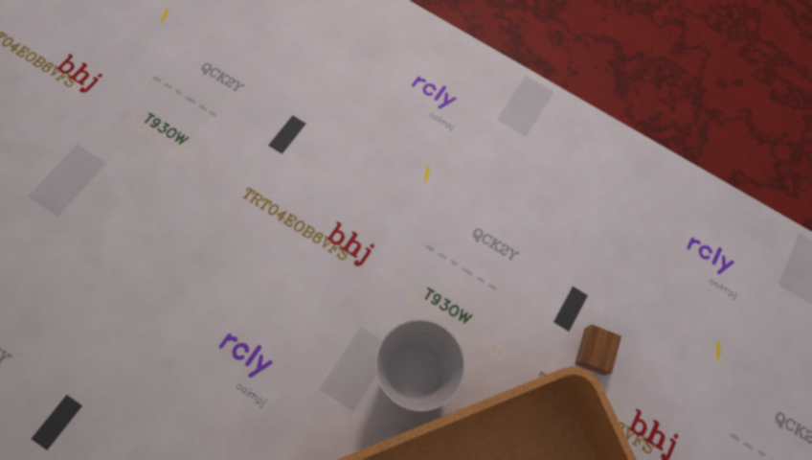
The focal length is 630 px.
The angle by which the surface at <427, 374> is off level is 0 degrees.
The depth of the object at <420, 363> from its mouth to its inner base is 0.06 metres.
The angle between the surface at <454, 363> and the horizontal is 77 degrees.
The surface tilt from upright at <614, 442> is 1 degree.
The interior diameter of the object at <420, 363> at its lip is 0.08 metres.
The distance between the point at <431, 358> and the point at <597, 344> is 0.18 metres.
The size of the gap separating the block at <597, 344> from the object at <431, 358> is 0.14 metres.
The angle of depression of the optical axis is 70 degrees.
